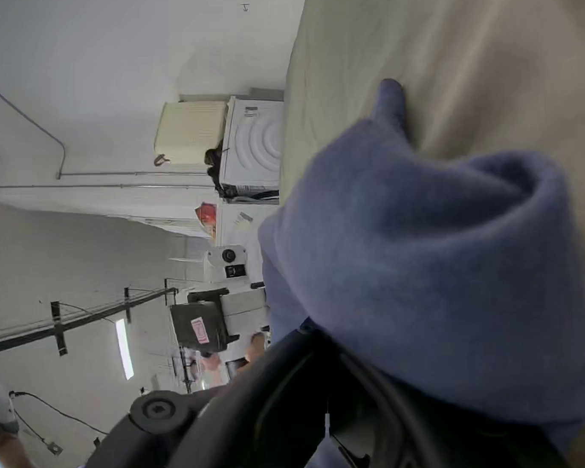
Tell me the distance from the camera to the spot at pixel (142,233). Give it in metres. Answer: 4.34m
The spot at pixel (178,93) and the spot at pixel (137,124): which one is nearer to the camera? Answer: the spot at pixel (178,93)
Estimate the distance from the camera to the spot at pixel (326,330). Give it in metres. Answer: 0.09m
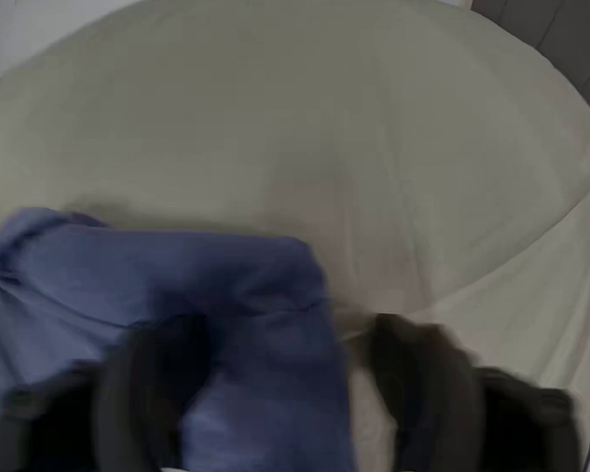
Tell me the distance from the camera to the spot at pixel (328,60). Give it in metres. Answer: 0.24m
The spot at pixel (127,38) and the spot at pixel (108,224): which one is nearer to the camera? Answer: the spot at pixel (108,224)
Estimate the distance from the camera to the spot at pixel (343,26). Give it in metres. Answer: 0.28m
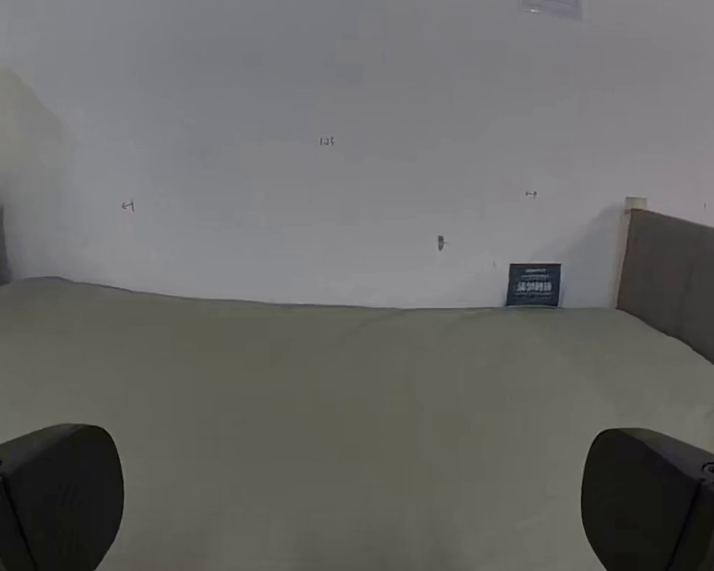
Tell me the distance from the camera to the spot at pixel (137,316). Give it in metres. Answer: 1.00m
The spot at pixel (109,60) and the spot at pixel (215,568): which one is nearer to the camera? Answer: the spot at pixel (215,568)
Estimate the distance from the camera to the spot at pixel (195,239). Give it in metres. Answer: 1.19m
